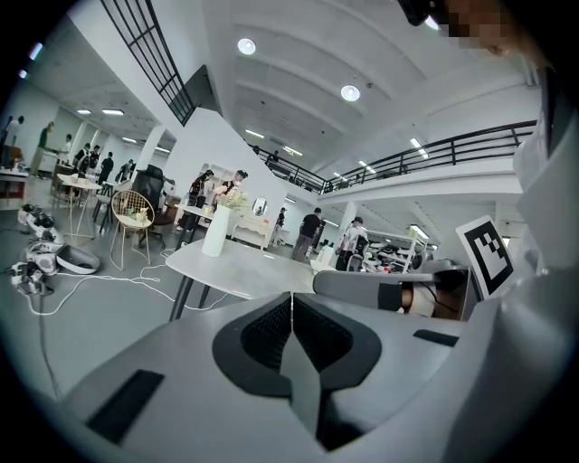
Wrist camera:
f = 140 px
### Could you check if the spot at pixel x=370, y=160 is closer to the camera than 1000 cm?
yes

### So how far away from us is the spot at pixel x=229, y=149 in this picture?
roughly 362 cm

### Need the farther of the spot at pixel x=279, y=114 and the spot at pixel x=396, y=141 from the camera.
the spot at pixel x=279, y=114

### What's the spatial distance between the spot at pixel x=396, y=141 and the spot at pixel x=279, y=114?
roughly 560 cm

### What's the as-the-crow-flies distance from the spot at pixel x=175, y=278 to the spot at pixel x=255, y=137?
roughly 938 cm

